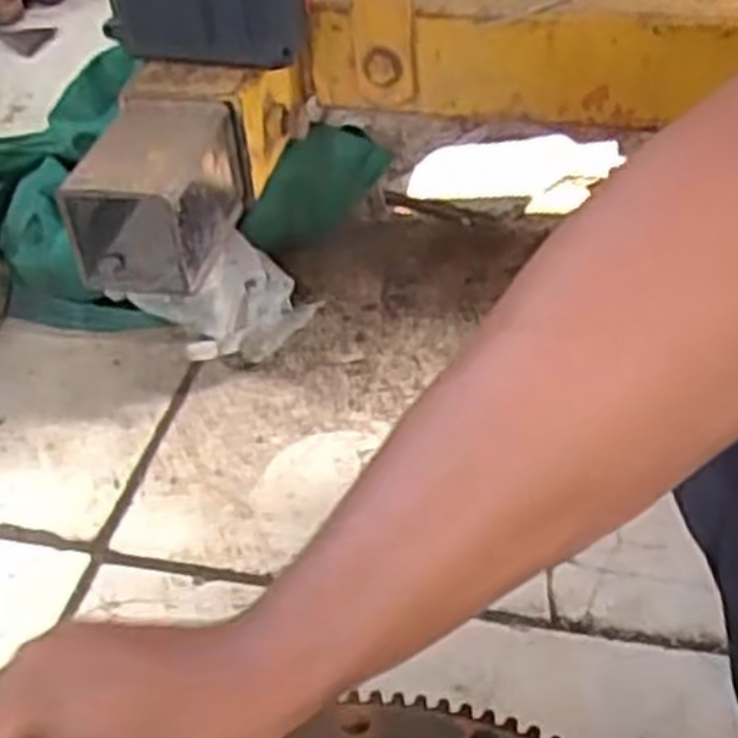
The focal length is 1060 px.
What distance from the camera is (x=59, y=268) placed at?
68.8 centimetres

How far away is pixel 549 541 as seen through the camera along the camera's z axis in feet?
1.13

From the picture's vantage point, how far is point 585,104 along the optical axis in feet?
2.15

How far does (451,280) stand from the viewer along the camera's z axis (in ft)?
2.35

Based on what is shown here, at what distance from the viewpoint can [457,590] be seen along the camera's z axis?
1.150ft

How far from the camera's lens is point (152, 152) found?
0.56 m

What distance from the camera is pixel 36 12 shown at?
1100mm

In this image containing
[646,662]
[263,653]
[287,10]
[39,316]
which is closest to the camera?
[263,653]

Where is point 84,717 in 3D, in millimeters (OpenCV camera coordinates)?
(-98, 119, 356)

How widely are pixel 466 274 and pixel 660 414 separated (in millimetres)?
402

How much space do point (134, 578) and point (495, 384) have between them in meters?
0.28

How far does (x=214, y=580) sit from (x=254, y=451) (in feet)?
0.30

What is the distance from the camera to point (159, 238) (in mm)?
575

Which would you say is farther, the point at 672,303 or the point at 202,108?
the point at 202,108

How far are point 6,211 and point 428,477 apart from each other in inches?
21.88

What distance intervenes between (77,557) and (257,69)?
286 mm

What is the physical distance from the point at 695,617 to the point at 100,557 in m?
0.30

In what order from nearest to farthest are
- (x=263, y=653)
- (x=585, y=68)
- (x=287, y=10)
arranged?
(x=263, y=653) < (x=287, y=10) < (x=585, y=68)

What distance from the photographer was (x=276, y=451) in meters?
0.61

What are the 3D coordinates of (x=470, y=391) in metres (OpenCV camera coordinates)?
(0.032, 0.007, 0.341)

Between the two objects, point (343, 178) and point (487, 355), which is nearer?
point (487, 355)

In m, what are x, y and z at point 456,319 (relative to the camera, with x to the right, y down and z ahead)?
(0.055, -0.031, 0.684)
